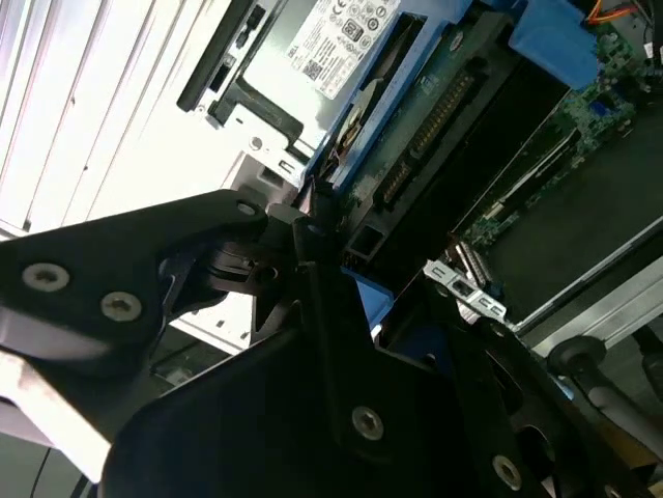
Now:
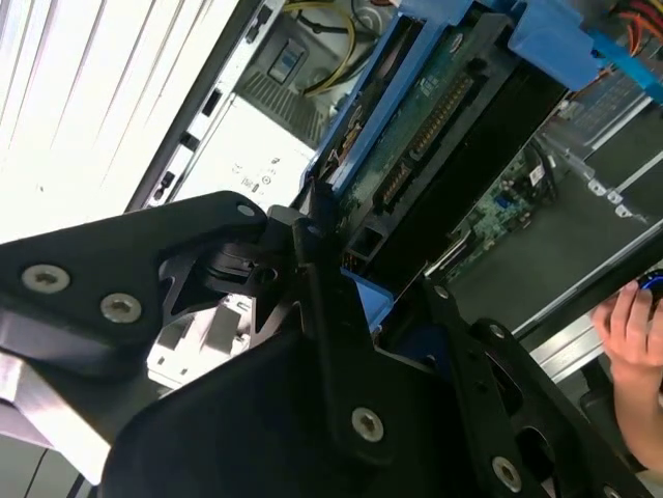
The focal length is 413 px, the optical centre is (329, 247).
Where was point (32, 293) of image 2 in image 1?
on the gripper
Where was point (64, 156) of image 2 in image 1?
[102, 57]
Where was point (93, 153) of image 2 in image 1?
[135, 53]
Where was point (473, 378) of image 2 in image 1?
on the gripper
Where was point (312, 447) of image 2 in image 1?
on the gripper
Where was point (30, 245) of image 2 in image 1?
on the gripper
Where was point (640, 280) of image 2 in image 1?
out of view
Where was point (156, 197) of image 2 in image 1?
[240, 43]
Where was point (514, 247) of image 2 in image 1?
[614, 157]
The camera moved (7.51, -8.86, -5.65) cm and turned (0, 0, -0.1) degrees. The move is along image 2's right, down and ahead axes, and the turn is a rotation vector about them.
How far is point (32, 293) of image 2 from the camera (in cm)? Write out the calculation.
Match in image 1: it moves with the camera, so can't triangulate
Estimated depth: about 6.2 cm
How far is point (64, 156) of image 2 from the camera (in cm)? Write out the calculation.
Match in image 1: (102, 57)
Lens distortion: small
With the camera's turn undone = (102, 57) rotated by (0, 0, 0.1) degrees = (102, 57)
Parallax in y = 57 - 156 = -99 px
Pixels from centre = 57 - 247 = -190 px
Depth = (focal length * move down - pixels from centre * move ahead) / parallax = (413 * (-8.86) - (-190) * (-5.65)) / (-99) = (-3659.18 - 1073.5) / (-99) = -4732.68 / (-99) = 47.8 cm
